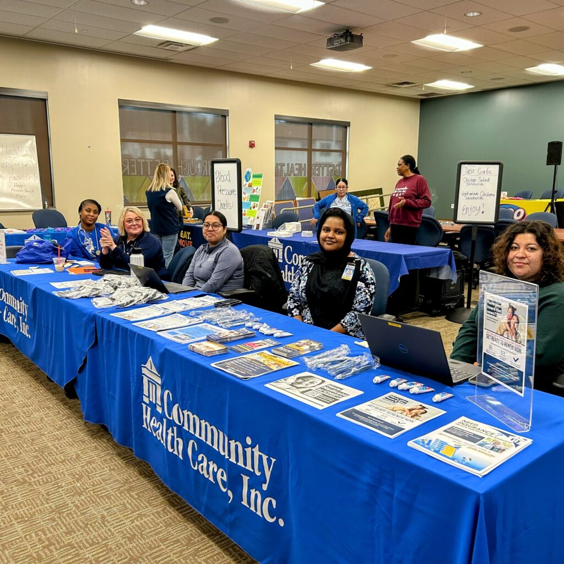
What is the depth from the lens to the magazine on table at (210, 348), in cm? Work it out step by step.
Edge pixels: (190, 344), (225, 353)
True size across the line of sight ≈ 14.1 cm
Size in pixels = √((225 − 190)² + (353 − 344)²) = 36 px
Focal length ≈ 500 px
Depth = focal length × true size ÷ size in pixels = 500 × 14.1 ÷ 36 = 195.8 cm
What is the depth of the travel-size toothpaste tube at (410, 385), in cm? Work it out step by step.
Edge pixels: (398, 389), (419, 383)
True size across the line of sight ≈ 7.0 cm
Size in pixels = √((419 − 398)² + (389 − 383)²) = 22 px
Depth = focal length × true size ÷ size in pixels = 500 × 7.0 ÷ 22 = 159.1 cm
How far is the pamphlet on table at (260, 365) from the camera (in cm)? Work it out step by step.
Edge pixels: (211, 365), (298, 363)
True size across the line of sight ≈ 31.3 cm
Size in pixels = √((298 − 211)² + (365 − 363)²) = 87 px
Depth = focal length × true size ÷ size in pixels = 500 × 31.3 ÷ 87 = 179.9 cm
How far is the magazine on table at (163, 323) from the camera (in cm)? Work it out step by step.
Edge pixels: (132, 324), (201, 319)
True size across the line of sight ≈ 32.2 cm
Size in pixels = √((201 − 132)² + (324 − 319)²) = 69 px
Depth = focal length × true size ÷ size in pixels = 500 × 32.2 ÷ 69 = 233.3 cm
